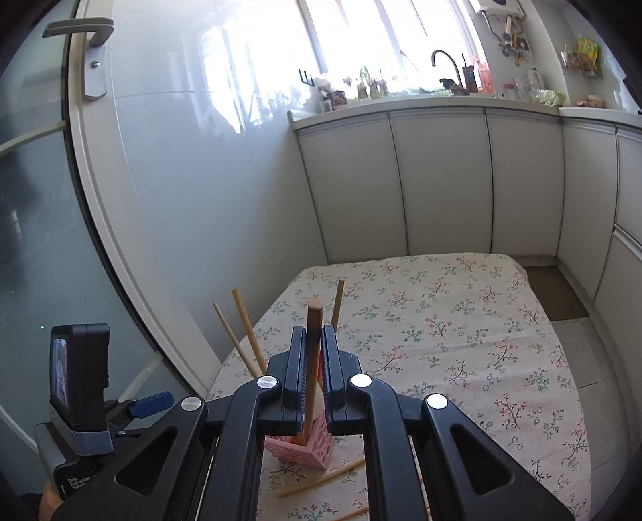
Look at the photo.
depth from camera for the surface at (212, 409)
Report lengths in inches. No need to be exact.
3 in
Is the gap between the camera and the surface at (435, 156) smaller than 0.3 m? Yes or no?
No
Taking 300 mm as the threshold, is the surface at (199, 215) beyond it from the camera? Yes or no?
Yes
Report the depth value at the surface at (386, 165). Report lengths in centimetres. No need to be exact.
91 cm
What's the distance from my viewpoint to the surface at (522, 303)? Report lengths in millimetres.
363 mm
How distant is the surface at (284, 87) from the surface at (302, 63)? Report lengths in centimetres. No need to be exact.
42 cm
